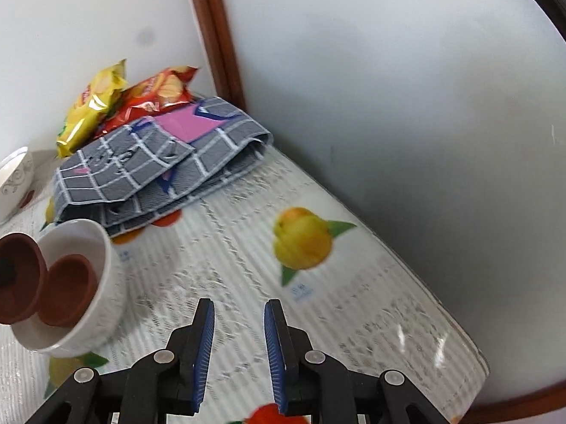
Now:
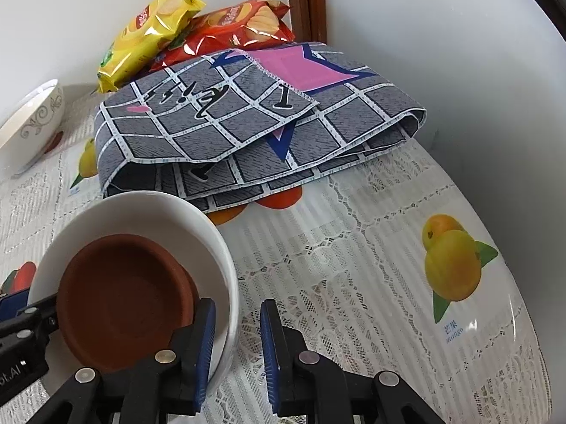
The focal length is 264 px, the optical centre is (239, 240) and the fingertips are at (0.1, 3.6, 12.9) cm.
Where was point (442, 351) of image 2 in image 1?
[291, 309]
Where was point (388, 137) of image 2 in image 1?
[244, 161]
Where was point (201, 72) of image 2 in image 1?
[122, 138]
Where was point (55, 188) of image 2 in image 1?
[29, 232]
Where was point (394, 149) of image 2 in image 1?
[252, 168]
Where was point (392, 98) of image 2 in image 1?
[242, 131]
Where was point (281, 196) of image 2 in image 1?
[167, 217]
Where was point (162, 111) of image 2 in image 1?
[96, 170]
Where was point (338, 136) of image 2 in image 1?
[203, 169]
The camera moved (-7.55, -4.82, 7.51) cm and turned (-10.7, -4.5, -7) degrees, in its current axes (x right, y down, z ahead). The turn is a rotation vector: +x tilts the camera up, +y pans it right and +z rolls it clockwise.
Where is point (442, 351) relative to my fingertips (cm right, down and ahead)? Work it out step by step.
Same point in image 1: (291, 309)
Lens distortion: too large to triangulate
Estimated depth ≈ 11.6 cm
Right of the camera ≈ 12.5 cm
Down from the camera ≈ 6.9 cm
Offset = (right, down, depth) - fingertips = (12.5, 6.9, 11.6) - (0.1, 3.6, 12.9) = (12.4, 3.3, -1.3) cm
Between the fingers? no
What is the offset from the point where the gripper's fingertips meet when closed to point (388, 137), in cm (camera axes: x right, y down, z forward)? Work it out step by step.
Same point in image 1: (244, 161)
Lens distortion: too large to triangulate
Estimated depth ≈ 16.7 cm
Right of the camera ≈ 11.4 cm
Down from the camera ≈ -7.8 cm
Offset = (right, down, depth) - fingertips = (11.4, -7.8, 16.7) - (0.1, 3.6, 12.9) = (11.3, -11.4, 3.8) cm
Between the fingers? no
